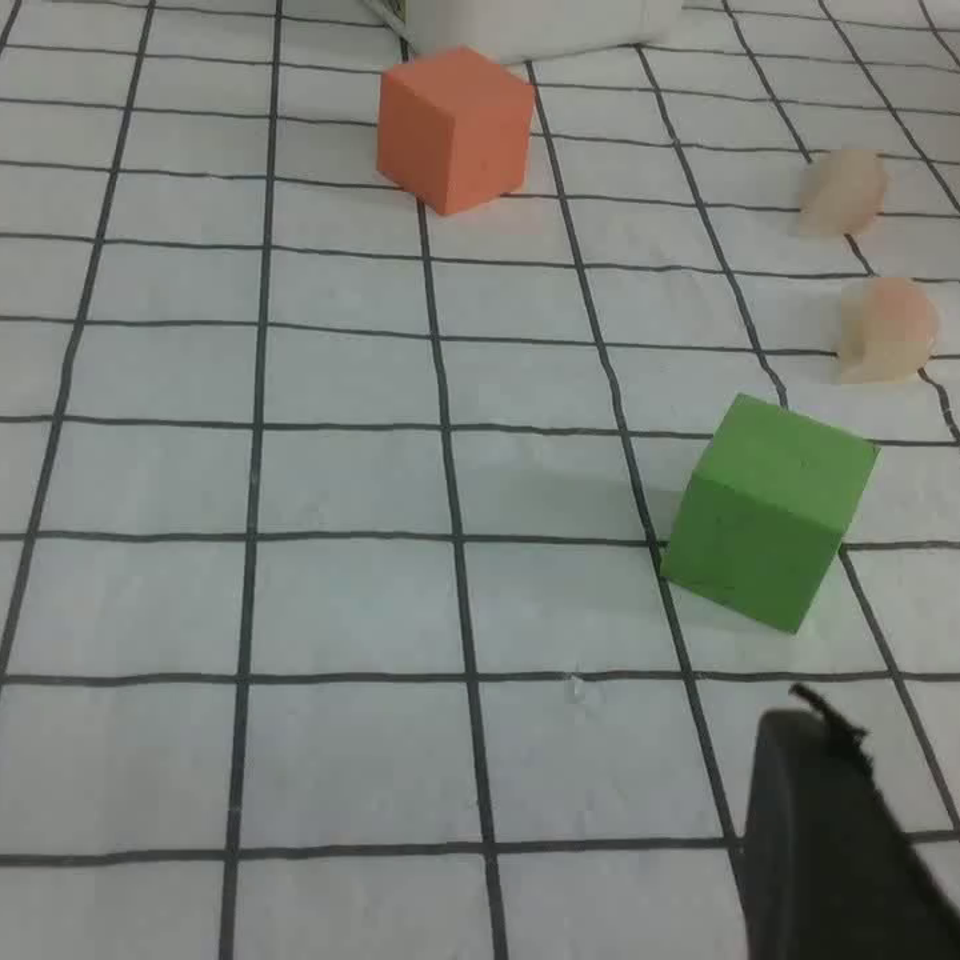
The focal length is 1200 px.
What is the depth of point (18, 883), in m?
0.212
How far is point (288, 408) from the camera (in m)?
0.310
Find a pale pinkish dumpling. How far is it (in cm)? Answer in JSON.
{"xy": [846, 182], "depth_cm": 41.8}
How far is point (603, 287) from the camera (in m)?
0.367
